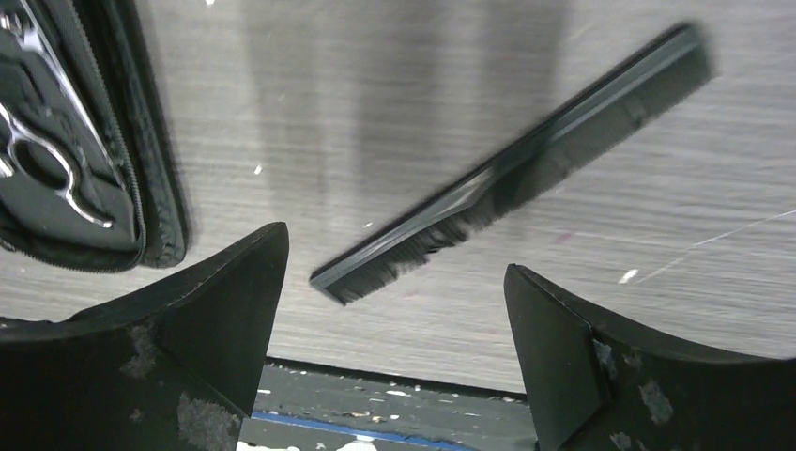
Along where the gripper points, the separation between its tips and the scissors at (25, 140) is 5 cm.
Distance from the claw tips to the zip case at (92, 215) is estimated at 14 cm.
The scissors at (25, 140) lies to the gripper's left.
